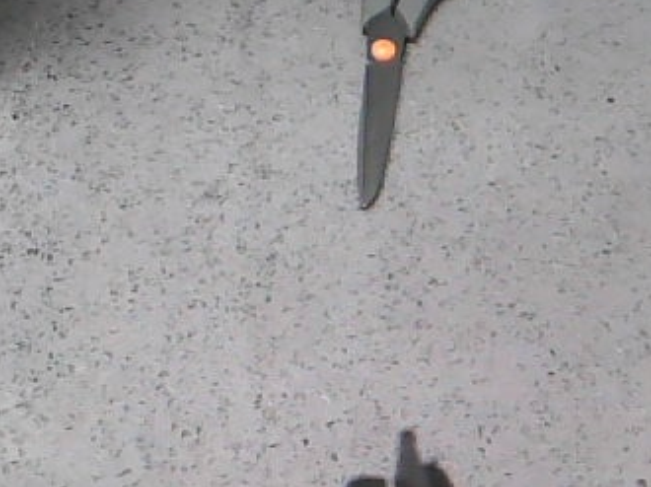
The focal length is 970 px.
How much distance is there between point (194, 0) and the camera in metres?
0.424

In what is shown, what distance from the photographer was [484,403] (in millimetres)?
307

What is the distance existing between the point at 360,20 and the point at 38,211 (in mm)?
161

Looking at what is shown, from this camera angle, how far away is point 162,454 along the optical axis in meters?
0.293

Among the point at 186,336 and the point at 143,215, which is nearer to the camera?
the point at 186,336

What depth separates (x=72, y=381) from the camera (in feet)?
1.008

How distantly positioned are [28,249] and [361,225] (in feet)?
0.377

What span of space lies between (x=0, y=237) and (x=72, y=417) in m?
0.076

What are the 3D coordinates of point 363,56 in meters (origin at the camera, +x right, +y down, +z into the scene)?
(0.016, -0.078, 0.408)

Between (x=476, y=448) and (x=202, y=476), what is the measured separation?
0.276 ft

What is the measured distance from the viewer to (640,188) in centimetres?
36.8

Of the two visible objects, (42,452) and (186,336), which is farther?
(186,336)

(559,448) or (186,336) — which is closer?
(559,448)

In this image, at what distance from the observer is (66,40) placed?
1.325 ft

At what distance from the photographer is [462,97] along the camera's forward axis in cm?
39.6

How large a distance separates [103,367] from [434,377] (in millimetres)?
106

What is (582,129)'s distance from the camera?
0.388m

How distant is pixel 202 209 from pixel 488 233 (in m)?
0.104

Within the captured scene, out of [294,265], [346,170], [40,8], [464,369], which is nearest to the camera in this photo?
[464,369]

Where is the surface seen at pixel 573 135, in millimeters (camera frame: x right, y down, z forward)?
(99, -43, 385)

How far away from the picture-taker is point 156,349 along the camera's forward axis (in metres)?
0.316

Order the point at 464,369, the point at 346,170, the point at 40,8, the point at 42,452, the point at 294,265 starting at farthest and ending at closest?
the point at 40,8, the point at 346,170, the point at 294,265, the point at 464,369, the point at 42,452

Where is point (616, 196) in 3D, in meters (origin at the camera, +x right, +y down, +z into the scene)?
(0.111, -0.018, 0.366)
